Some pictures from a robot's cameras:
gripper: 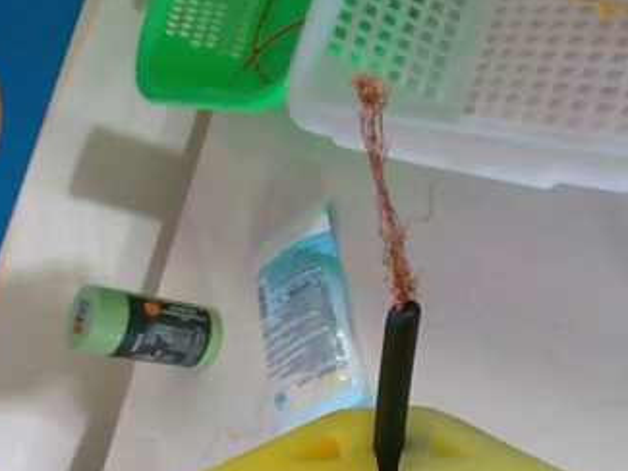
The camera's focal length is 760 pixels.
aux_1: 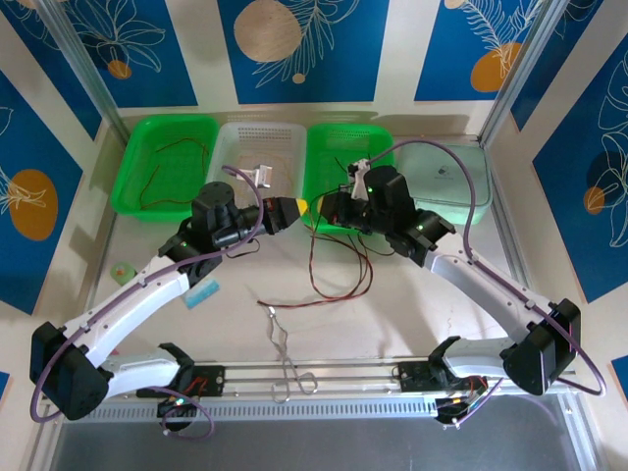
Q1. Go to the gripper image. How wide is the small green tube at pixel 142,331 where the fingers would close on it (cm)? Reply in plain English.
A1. The small green tube at pixel 142,331 has a width of 5 cm.

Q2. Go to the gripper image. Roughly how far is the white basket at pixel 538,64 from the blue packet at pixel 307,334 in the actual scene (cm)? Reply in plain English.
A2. The vector from the white basket at pixel 538,64 to the blue packet at pixel 307,334 has a length of 23 cm.

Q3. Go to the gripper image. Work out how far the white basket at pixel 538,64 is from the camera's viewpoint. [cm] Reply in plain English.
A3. From the look of it, the white basket at pixel 538,64 is 44 cm from the camera.

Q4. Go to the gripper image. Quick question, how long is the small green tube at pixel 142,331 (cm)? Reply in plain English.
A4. Judging from the image, the small green tube at pixel 142,331 is about 11 cm long.

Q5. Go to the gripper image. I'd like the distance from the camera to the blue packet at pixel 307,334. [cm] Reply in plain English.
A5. The blue packet at pixel 307,334 sits 51 cm from the camera.

